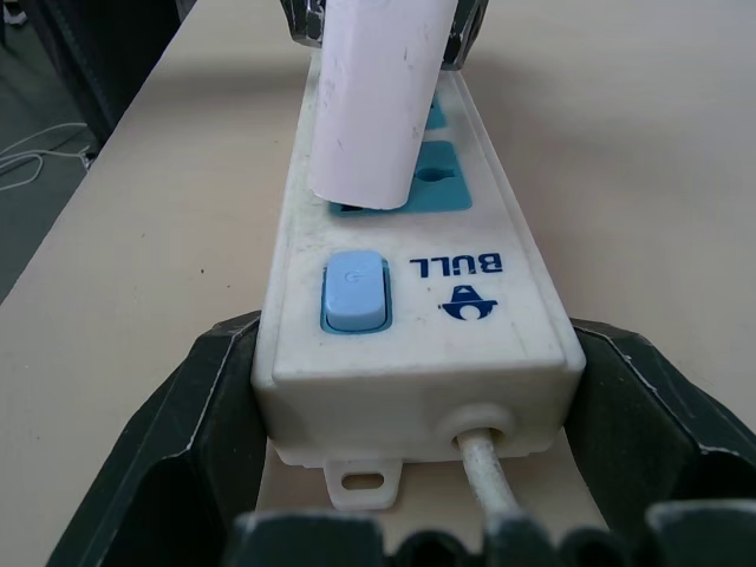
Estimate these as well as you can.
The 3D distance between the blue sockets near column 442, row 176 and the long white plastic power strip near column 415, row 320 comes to 4.9 cm.
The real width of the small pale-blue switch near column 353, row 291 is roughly 1.2 cm.
